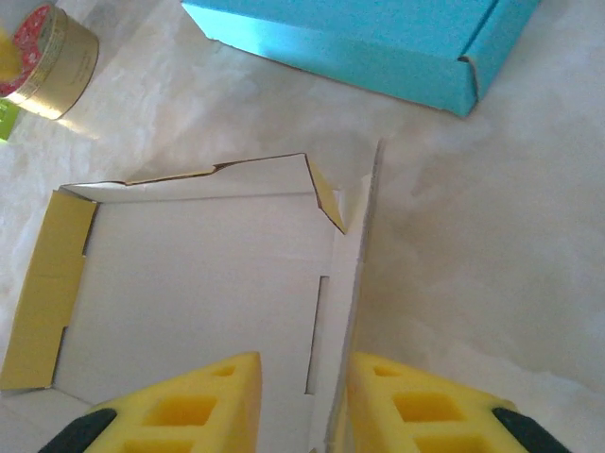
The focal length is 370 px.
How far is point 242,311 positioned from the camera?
186 mm

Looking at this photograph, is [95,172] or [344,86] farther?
[95,172]

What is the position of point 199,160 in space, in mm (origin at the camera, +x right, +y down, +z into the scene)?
(-64, -43, 231)

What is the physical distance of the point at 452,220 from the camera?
0.146 meters

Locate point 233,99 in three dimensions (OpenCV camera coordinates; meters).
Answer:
(-0.043, -0.081, 0.230)

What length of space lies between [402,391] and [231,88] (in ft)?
0.699

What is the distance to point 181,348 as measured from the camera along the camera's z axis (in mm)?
200

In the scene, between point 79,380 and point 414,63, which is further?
point 79,380

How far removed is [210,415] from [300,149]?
15.0cm

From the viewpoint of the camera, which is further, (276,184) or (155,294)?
(155,294)

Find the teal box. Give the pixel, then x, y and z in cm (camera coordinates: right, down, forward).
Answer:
(378, 39), at (3.1, -7.8, 15.0)

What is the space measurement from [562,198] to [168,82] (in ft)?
0.843

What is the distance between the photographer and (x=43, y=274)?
0.804 feet

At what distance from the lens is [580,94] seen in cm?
13.4

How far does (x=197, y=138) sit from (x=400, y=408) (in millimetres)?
211

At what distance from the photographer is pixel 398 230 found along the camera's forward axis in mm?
156

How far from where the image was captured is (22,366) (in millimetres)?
235

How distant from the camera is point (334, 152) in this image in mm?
183
